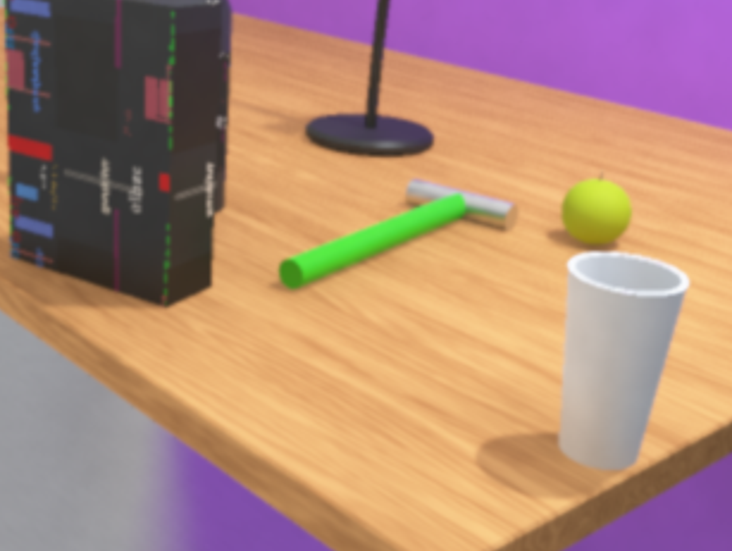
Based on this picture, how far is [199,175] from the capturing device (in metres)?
0.805

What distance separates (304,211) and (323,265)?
193 millimetres

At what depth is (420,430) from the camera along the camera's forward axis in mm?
671

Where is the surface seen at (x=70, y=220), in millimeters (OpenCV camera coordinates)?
(-226, -42, 835)

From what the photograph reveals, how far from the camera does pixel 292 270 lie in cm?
86.0

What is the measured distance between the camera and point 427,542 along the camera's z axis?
56.3cm

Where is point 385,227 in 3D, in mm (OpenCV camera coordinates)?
(16, -41, 953)

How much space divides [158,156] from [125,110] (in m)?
0.042

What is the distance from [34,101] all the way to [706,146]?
0.939m

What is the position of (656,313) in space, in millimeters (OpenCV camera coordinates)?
(157, 20, 605)

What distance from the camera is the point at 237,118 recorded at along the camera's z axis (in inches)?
55.21

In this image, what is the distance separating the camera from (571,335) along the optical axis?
63.2 cm

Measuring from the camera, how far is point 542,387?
0.741 meters

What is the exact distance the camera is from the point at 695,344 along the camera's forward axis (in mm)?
831

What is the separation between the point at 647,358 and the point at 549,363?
0.535ft

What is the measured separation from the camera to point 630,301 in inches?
23.63
